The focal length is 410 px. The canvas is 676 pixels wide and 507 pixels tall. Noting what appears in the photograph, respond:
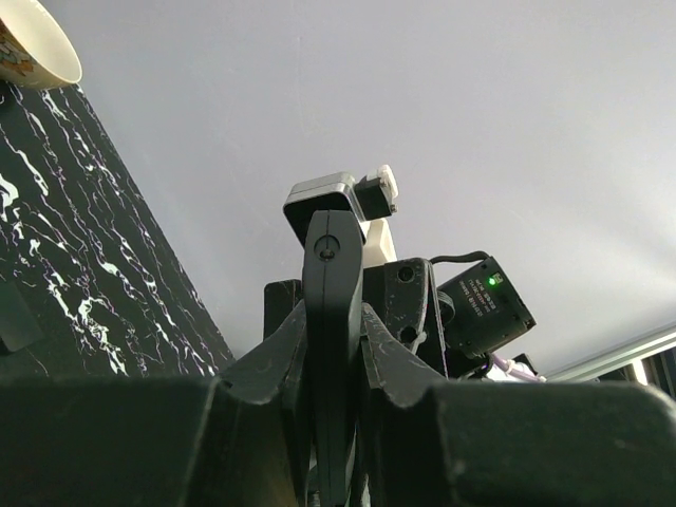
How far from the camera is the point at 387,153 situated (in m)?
0.715

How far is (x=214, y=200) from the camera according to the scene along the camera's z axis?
727 millimetres

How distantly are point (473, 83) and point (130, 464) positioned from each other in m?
0.762

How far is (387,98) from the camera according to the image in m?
0.693

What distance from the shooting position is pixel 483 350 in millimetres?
278

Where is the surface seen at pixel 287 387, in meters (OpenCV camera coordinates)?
(-0.010, 0.024, 0.076)

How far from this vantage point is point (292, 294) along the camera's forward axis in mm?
231

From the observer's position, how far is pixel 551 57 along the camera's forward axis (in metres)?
0.673

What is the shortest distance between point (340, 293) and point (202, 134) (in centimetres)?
69.0

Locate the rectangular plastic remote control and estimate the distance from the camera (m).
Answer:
(15, 319), 0.342 m

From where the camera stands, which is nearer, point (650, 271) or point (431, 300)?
point (431, 300)

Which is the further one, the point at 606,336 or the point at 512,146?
the point at 606,336

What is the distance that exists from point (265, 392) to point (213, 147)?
2.297 feet

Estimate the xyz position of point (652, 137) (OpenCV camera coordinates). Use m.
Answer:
(0.541, -0.207, 0.705)

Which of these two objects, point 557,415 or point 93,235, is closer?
point 557,415

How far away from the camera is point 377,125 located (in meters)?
0.703

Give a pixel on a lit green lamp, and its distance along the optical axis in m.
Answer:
(492, 281), 0.272 m

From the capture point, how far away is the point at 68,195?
1.569 ft

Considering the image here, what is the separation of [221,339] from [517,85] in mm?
661
